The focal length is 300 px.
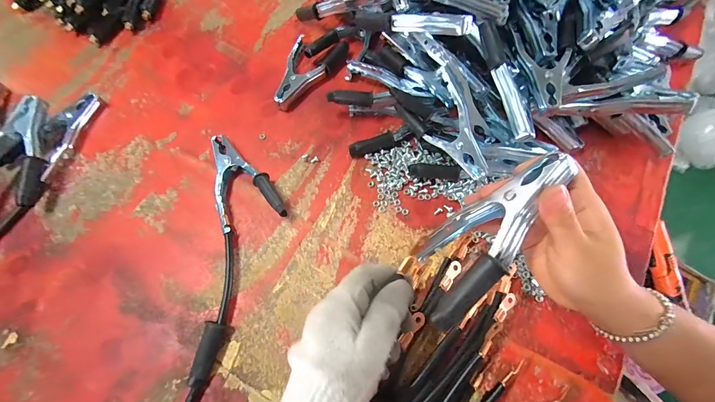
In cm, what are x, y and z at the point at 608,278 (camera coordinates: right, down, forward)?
(17.8, 5.5, 21.6)

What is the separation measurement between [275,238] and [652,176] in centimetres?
49.9

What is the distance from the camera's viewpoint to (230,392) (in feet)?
1.020

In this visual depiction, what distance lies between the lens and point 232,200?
39.4cm

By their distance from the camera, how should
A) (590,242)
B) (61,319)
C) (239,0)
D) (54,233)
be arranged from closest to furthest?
(590,242) → (61,319) → (54,233) → (239,0)

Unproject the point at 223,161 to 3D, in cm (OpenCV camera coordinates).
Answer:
(-17.4, -5.1, 39.5)

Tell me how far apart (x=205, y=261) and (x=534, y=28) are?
496mm

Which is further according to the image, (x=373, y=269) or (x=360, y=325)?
(x=373, y=269)

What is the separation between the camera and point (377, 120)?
440 mm

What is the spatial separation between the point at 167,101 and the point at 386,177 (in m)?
0.350

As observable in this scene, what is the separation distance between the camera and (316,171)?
40.8 centimetres

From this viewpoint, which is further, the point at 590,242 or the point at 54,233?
the point at 54,233

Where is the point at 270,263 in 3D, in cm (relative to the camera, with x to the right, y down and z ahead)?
(-10.4, 7.4, 36.2)

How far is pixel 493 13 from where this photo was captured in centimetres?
36.3

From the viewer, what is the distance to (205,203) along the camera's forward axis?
0.391 m

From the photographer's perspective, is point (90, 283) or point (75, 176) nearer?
point (90, 283)

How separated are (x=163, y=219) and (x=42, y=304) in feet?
0.493

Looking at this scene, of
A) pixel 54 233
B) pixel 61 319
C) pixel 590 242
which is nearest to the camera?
pixel 590 242

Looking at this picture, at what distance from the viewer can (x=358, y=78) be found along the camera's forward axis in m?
0.471

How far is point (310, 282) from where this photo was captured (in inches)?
13.88

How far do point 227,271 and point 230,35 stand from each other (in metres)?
0.394

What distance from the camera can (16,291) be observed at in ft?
1.148

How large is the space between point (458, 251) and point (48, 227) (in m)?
0.505
